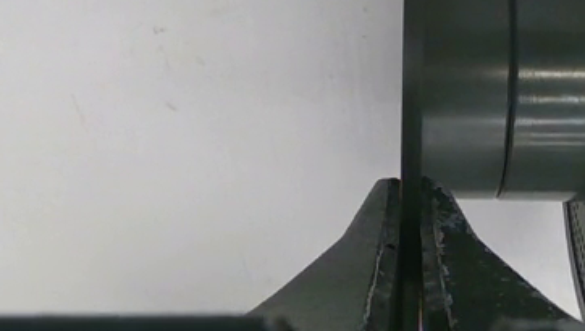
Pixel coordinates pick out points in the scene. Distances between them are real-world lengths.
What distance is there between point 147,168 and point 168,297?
0.075 meters

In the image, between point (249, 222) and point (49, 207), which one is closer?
point (249, 222)

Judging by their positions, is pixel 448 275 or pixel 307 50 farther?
pixel 307 50

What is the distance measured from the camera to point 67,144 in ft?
1.429

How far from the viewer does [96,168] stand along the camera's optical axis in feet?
1.411

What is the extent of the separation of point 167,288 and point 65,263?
70 millimetres

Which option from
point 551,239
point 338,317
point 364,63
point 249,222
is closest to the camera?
point 338,317

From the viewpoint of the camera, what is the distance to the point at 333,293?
0.086 metres

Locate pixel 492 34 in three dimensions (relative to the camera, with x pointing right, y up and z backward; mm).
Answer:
(46, 30, -157)

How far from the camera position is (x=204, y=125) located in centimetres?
39.5

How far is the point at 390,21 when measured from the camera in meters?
0.341

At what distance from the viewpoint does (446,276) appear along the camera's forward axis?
89mm

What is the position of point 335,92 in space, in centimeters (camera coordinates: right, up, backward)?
(2.2, 3.7, -36.0)

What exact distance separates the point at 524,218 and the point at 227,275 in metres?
0.169

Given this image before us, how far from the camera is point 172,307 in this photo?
42.7 centimetres

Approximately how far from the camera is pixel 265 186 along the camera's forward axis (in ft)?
1.267

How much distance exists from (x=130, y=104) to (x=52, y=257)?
11.1cm
